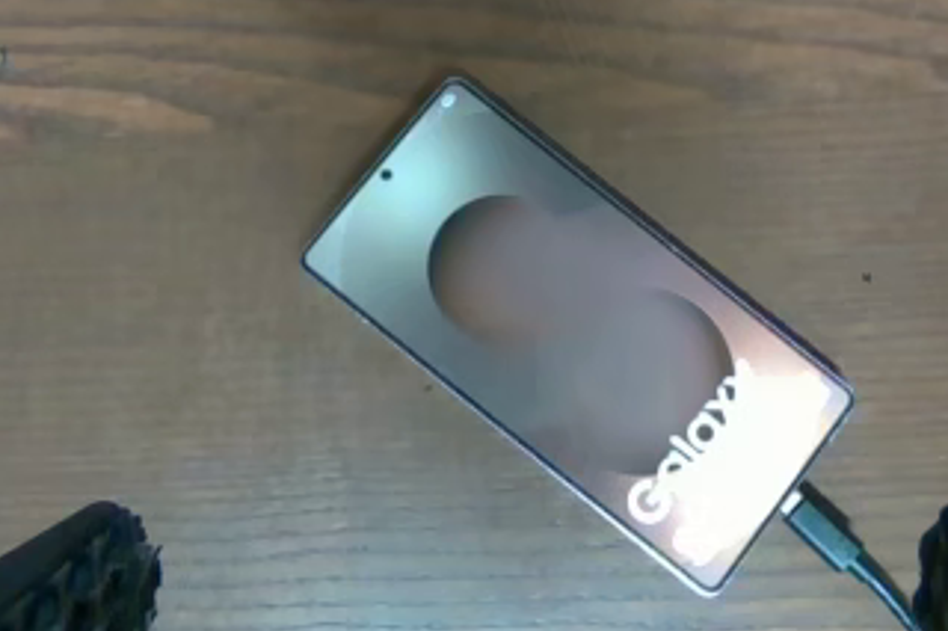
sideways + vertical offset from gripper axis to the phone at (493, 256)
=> Left by 15 mm / down by 67 mm.
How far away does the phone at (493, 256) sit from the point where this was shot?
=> 295 mm.
